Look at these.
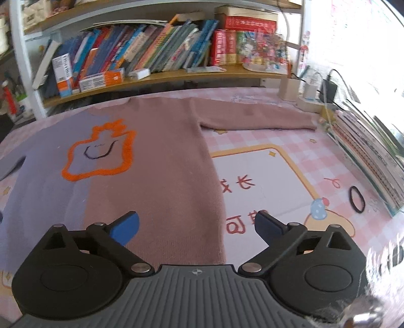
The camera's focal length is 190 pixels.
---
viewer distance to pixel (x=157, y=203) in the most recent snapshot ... 9.1 inches
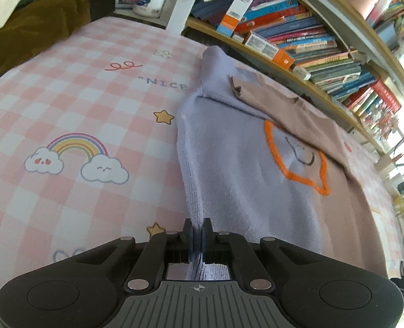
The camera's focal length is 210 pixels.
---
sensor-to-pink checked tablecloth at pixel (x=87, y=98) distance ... 8.4 inches
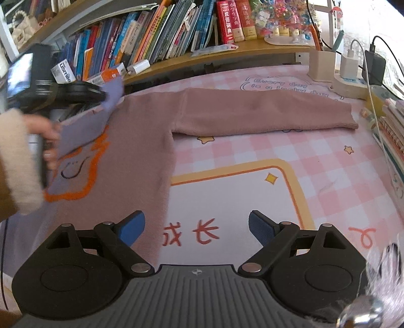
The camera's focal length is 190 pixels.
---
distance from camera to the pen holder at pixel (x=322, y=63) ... 10.8 inches
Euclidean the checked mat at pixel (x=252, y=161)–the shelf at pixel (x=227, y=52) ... 13.0 inches
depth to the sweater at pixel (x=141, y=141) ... 11.1 inches
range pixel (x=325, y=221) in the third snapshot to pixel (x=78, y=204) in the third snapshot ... 12.0 inches
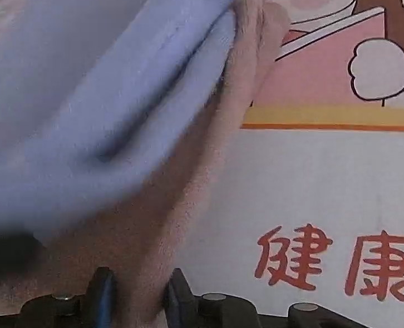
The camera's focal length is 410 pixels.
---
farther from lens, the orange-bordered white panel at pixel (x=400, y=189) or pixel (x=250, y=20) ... pixel (x=250, y=20)
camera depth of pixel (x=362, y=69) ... 7.7 inches
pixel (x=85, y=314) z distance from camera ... 3.7 inches
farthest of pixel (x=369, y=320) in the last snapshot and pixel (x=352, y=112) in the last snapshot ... pixel (x=352, y=112) in the last snapshot
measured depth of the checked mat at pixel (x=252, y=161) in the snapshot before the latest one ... 8.5 inches
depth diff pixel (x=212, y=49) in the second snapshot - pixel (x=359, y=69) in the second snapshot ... -5.4 inches
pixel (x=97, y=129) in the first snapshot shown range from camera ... 14.6 inches
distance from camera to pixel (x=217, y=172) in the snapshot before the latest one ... 8.6 inches
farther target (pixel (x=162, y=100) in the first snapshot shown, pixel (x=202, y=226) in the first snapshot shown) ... pixel (x=162, y=100) in the first snapshot shown
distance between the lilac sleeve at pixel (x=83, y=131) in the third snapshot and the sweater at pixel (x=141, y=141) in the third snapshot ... 8.2 inches
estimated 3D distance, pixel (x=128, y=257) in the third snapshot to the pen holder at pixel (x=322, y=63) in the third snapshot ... 16.9 inches
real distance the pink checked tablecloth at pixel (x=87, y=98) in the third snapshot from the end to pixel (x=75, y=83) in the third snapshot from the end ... 1.5 inches
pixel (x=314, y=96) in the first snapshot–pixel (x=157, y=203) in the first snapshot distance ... 19.7 inches
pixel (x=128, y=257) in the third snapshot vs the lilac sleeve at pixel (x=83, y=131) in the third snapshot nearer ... pixel (x=128, y=257) in the third snapshot
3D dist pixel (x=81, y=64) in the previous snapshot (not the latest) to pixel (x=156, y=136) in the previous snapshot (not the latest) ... 18.0 inches
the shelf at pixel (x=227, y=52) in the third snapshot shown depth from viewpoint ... 15.7 inches
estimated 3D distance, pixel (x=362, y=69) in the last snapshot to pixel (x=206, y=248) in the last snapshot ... 4.6 inches
